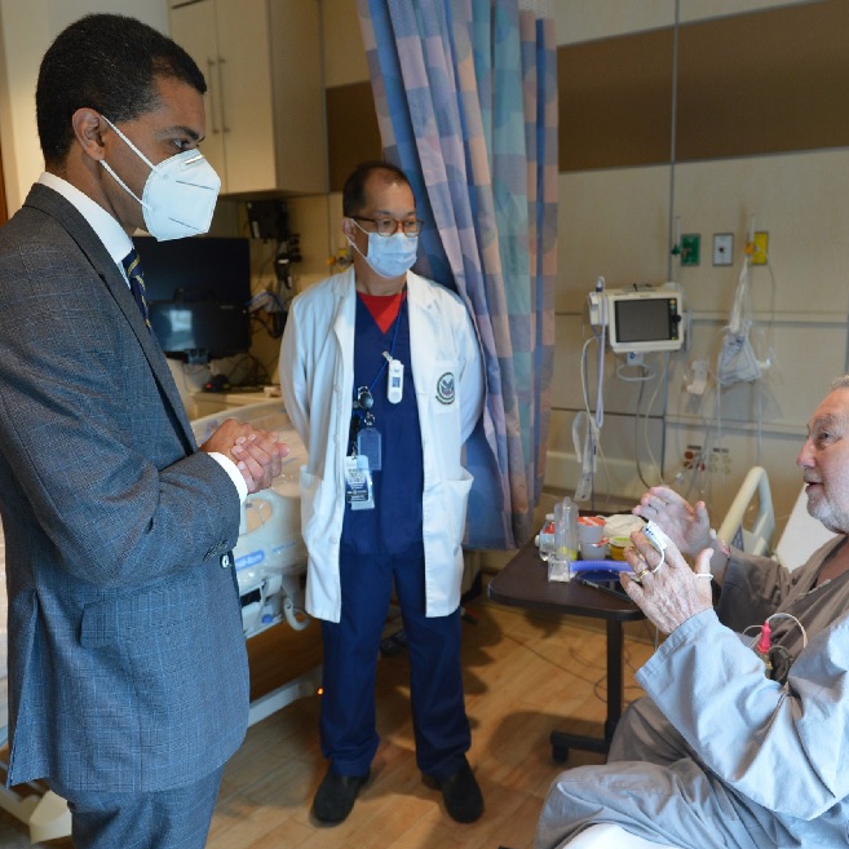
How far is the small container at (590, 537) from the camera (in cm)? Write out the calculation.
Edges: (592, 515), (592, 559)
Physical size ≈ 11.6 cm
Apparent size = 559 − 515 = 44 px
Focal length ≈ 850 px
Distance from the camera = focal length × physical size / apparent size = 850 × 11.6 / 44 = 224.1 cm
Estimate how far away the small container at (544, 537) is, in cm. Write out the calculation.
Edges: (546, 514), (546, 561)
Physical size ≈ 12.5 cm
Apparent size = 561 − 514 = 47 px
Distance from the camera = focal length × physical size / apparent size = 850 × 12.5 / 47 = 226.1 cm
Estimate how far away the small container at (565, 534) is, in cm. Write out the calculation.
Edges: (569, 497), (560, 582)
Physical size ≈ 22.4 cm
Apparent size = √((569 − 560)² + (582 − 497)²) = 85 px
Distance from the camera = focal length × physical size / apparent size = 850 × 22.4 / 85 = 224.0 cm
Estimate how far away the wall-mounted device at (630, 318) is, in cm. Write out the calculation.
Edges: (589, 318), (684, 319)
Physical size ≈ 33.6 cm
Apparent size = √((684 − 589)² + (319 − 318)²) = 95 px
Distance from the camera = focal length × physical size / apparent size = 850 × 33.6 / 95 = 300.6 cm
